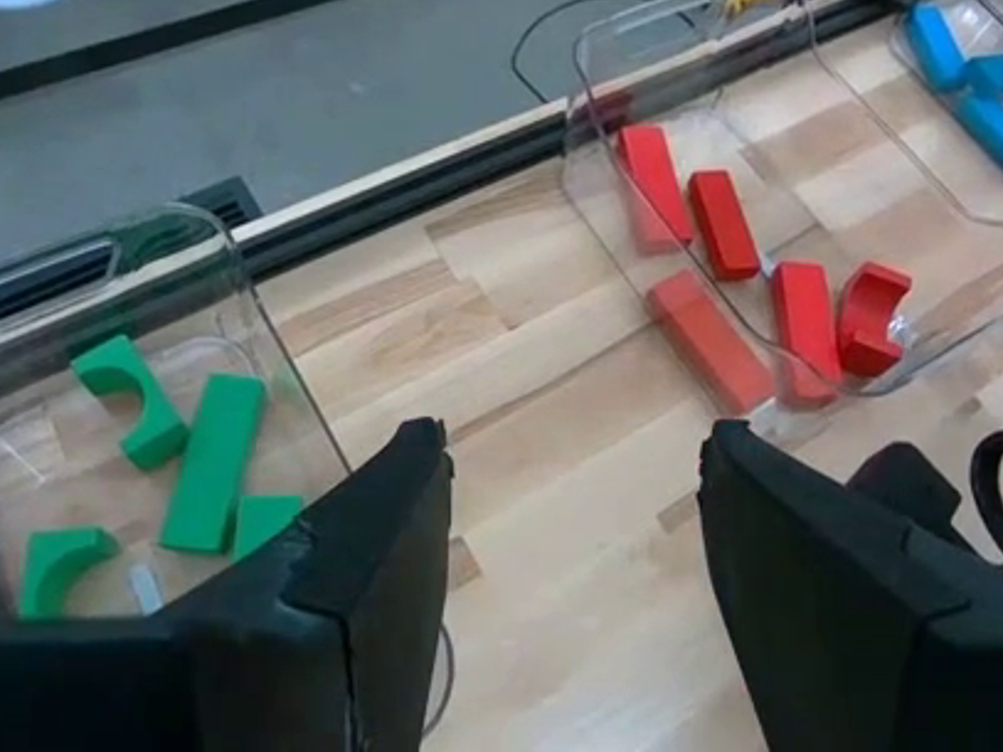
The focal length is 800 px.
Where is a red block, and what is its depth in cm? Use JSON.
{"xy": [686, 311], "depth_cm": 47.4}
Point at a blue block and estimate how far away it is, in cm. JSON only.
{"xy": [999, 131], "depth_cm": 57.9}
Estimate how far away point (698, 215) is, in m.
0.520
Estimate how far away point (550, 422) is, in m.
0.449
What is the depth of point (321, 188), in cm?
151.5
